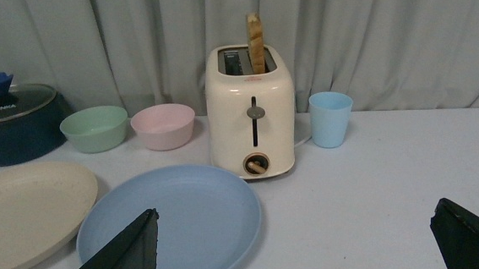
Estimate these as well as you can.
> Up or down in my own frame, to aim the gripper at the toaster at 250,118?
Down
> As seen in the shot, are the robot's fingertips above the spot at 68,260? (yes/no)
Yes
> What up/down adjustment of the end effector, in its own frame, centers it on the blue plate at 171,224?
Down: 26.2 centimeters
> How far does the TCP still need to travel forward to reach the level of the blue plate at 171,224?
About 25.7 centimeters
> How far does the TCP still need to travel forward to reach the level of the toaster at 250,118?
About 34.0 centimeters
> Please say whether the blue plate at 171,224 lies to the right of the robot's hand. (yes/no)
No
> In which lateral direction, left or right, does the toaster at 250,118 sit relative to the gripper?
Left
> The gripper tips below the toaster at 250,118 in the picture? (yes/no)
Yes
